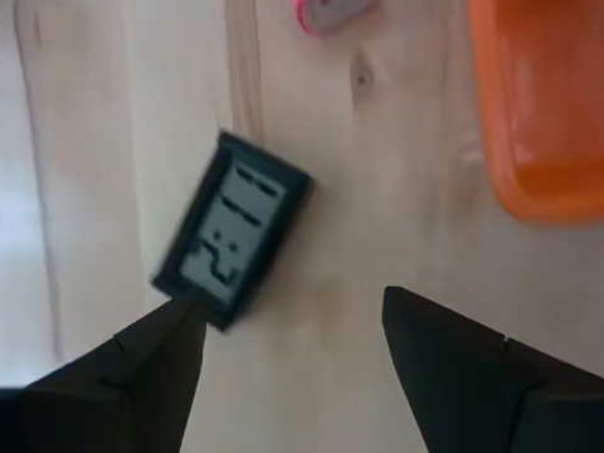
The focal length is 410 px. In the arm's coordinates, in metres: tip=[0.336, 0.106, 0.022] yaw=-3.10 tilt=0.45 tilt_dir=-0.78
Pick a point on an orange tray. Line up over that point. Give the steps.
Orange tray: at (571, 115)
Spot straight below the gripper: (321, 282)
Gap right in the image ≈ 0.072 m
Gap up in the image ≈ 0.052 m
Image right, in the arm's axes = (cos(yaw), sin(yaw)) = (cos(-3.10), sin(-3.10)) = (-0.999, -0.042)
Image up, in the arm's axes = (-sin(yaw), cos(yaw)) = (0.042, -0.999)
Move = gap right × image right + gap up × image up = 0.072 × (-0.999, -0.042) + 0.052 × (0.042, -0.999) = (-0.070, -0.055) m
New position = tip + move = (0.336, 0.106) + (-0.070, -0.055) = (0.266, 0.051) m
Length of the move = √((-0.070)² + (-0.055)²) = 0.089 m
Lined up to begin with (within 0.02 m)? 0.089 ≥ 0.02, so no
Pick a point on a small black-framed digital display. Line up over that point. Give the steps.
Small black-framed digital display: at (234, 235)
Spot straight below the gripper: (321, 282)
Gap right in the image ≈ -0.027 m
Gap up in the image ≈ 0.016 m
Image right, in the arm's axes = (cos(yaw), sin(yaw)) = (cos(-3.10), sin(-3.10)) = (-0.999, -0.042)
Image up, in the arm's axes = (-sin(yaw), cos(yaw)) = (0.042, -0.999)
Move = gap right × image right + gap up × image up = -0.027 × (-0.999, -0.042) + 0.016 × (0.042, -0.999) = (0.028, -0.015) m
New position = tip + move = (0.336, 0.106) + (0.028, -0.015) = (0.364, 0.091) m
Length of the move = √(0.028² + (-0.015)²) = 0.032 m
Lined up to begin with (within 0.02 m)? 0.032 ≥ 0.02, so no
